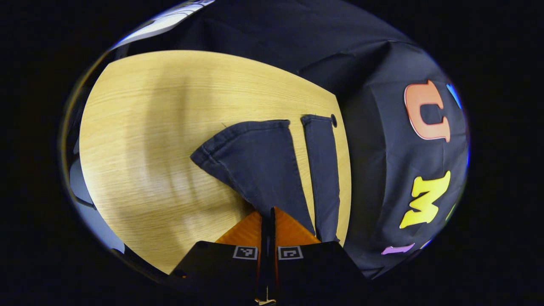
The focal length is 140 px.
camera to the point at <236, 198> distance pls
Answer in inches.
Around 6.5 inches.
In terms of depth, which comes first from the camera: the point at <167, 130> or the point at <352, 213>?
The point at <167, 130>.
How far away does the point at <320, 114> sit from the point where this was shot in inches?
Around 14.6 inches.
